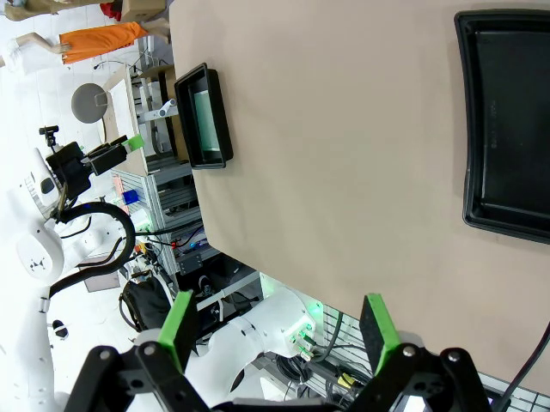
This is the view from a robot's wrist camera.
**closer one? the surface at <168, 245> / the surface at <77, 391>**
The surface at <77, 391>

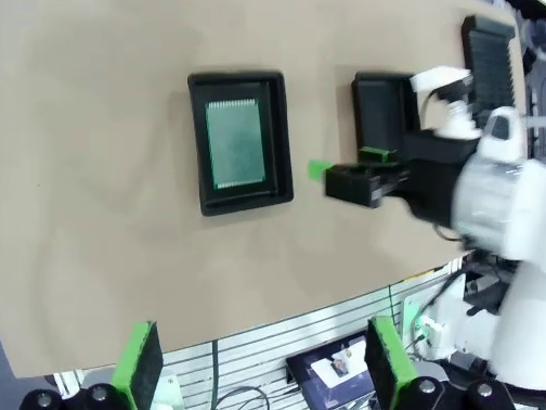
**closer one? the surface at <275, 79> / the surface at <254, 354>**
The surface at <275, 79>

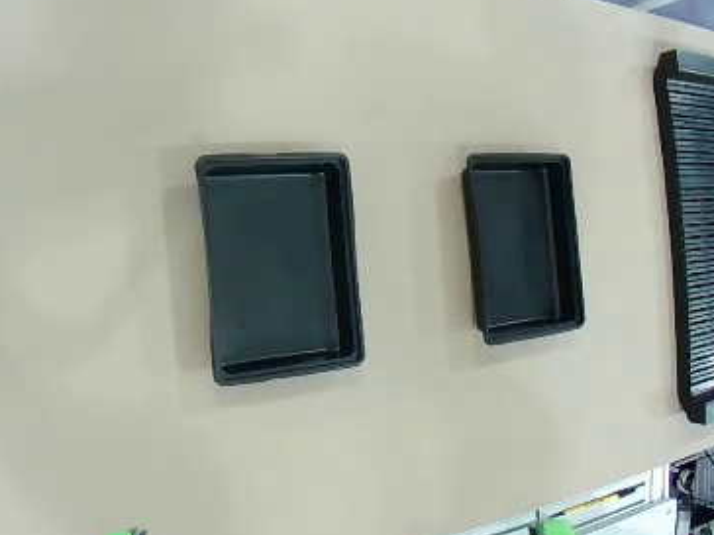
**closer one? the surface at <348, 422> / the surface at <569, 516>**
The surface at <348, 422>

